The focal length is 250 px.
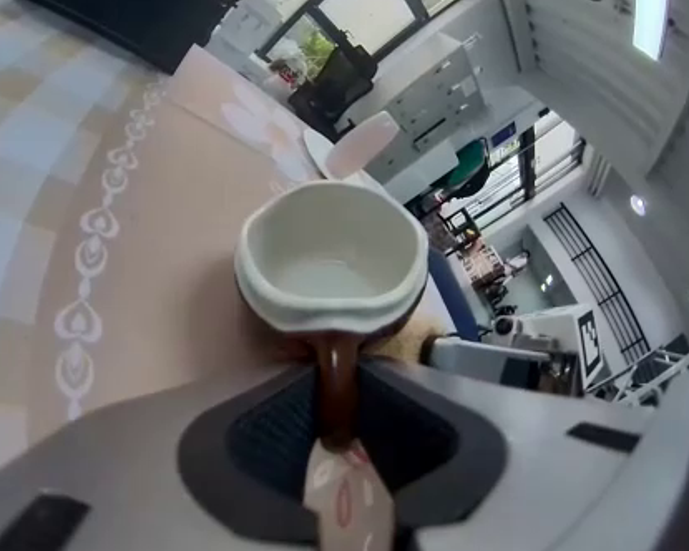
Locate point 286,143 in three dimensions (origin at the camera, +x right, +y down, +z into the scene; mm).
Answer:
(-79, -177, 302)

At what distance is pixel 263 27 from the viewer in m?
1.186

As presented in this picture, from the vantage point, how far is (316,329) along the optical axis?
0.369ft

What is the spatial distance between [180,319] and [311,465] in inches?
4.28

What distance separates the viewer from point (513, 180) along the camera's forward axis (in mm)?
3971

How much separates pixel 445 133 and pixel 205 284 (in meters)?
2.931

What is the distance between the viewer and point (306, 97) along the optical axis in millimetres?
1804

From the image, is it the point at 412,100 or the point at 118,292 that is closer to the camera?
the point at 118,292

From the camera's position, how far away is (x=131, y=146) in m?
0.118

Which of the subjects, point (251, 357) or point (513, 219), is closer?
point (251, 357)

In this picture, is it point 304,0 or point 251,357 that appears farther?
point 304,0

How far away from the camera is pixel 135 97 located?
12.9 cm

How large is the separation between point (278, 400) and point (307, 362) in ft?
0.091

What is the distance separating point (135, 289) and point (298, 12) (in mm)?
2708

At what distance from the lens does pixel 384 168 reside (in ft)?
8.470

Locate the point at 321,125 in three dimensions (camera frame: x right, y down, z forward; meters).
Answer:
(-0.194, -1.269, 1.870)

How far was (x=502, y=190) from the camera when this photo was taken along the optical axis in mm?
4078
